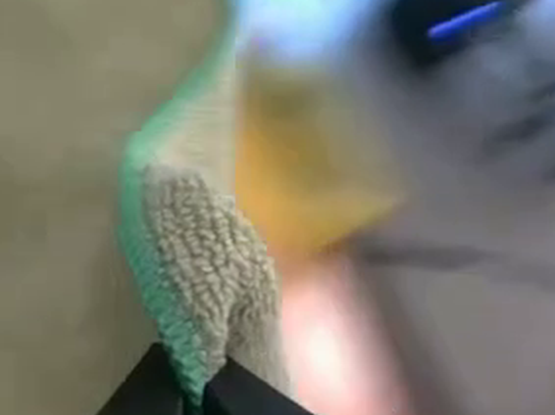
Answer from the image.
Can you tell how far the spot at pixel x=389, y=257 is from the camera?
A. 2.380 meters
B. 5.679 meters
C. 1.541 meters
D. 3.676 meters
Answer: A.
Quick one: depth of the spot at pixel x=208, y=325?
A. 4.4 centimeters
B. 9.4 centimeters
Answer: B.
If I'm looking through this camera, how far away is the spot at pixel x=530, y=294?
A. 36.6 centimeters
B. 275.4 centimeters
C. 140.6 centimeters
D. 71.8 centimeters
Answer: B.
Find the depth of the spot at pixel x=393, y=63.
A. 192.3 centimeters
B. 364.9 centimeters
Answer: B.
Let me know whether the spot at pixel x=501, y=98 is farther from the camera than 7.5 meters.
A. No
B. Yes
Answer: A.
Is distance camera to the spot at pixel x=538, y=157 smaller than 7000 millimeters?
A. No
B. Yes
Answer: B.
